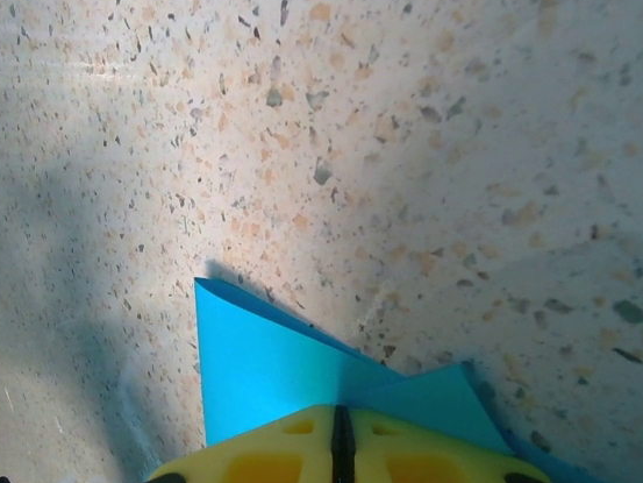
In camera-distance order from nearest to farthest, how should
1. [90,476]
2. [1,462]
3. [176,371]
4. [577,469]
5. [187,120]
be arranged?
[577,469]
[187,120]
[176,371]
[90,476]
[1,462]

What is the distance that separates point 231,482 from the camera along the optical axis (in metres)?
0.065

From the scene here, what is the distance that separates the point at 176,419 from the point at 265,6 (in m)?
0.128

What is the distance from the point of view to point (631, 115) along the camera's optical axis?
0.160ft

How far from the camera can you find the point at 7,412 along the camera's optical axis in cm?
37.2

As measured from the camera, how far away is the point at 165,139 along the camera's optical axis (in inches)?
4.47

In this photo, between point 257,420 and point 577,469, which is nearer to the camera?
point 577,469

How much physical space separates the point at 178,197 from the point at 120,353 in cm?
8.5

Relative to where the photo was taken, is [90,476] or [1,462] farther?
[1,462]

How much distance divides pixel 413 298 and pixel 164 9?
0.268ft

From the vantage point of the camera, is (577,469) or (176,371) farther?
(176,371)

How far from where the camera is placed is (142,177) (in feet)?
0.412

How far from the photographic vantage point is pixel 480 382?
0.227 ft

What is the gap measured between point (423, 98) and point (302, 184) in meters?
0.029

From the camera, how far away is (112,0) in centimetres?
11.5

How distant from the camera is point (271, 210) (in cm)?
9.3

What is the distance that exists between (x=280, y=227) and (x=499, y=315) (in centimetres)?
4.6

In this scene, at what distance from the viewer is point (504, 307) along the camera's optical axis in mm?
64

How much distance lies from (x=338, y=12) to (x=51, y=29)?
0.370 feet

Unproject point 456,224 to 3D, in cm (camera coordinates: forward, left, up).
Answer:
(6.6, -2.0, 0.3)

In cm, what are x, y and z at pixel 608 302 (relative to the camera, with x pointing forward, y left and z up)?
(5.5, -3.6, -0.7)

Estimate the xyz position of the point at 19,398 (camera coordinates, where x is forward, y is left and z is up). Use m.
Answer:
(0.323, 0.214, -0.111)

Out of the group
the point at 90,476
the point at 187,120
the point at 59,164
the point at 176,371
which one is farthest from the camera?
the point at 90,476
